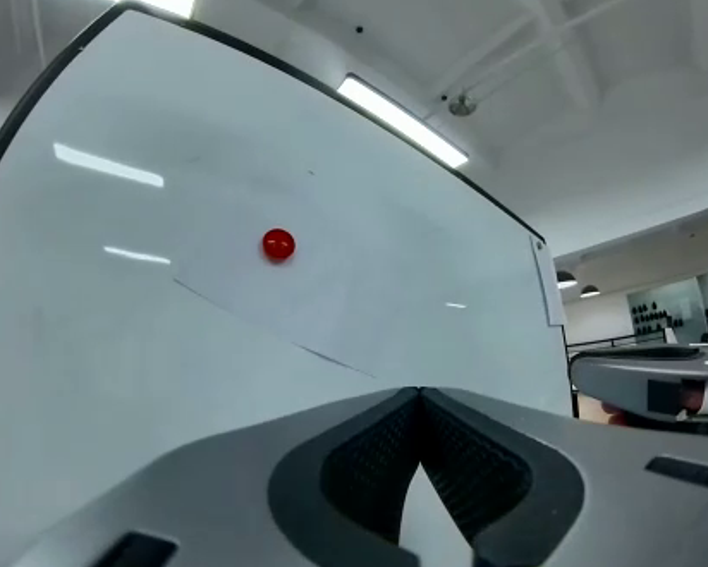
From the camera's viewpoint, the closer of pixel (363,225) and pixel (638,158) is pixel (363,225).
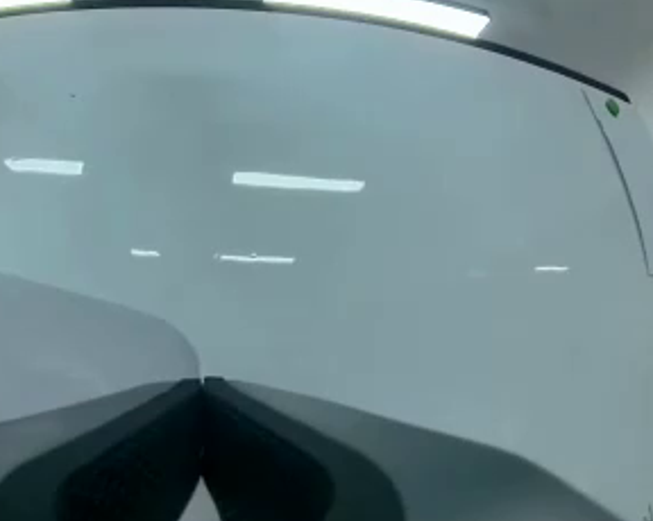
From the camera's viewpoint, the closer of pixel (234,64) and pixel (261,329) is pixel (261,329).
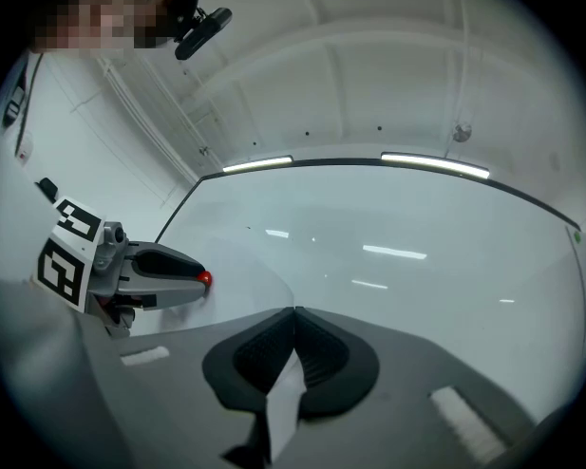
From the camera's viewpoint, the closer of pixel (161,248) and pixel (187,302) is pixel (187,302).
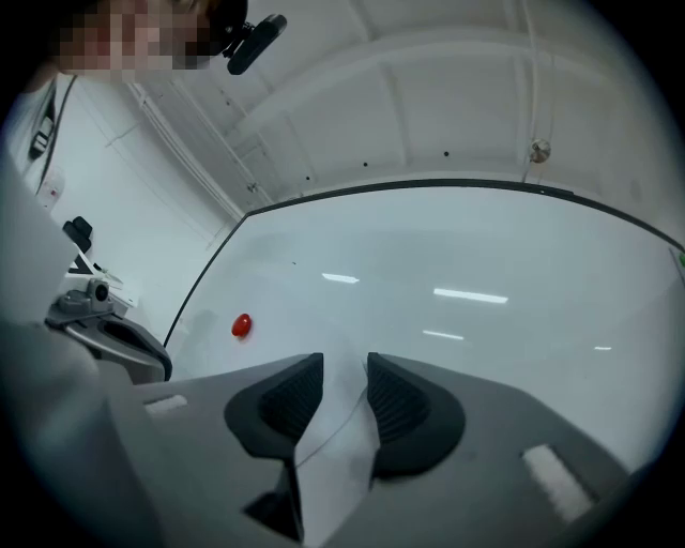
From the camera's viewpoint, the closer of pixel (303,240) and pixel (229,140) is pixel (303,240).
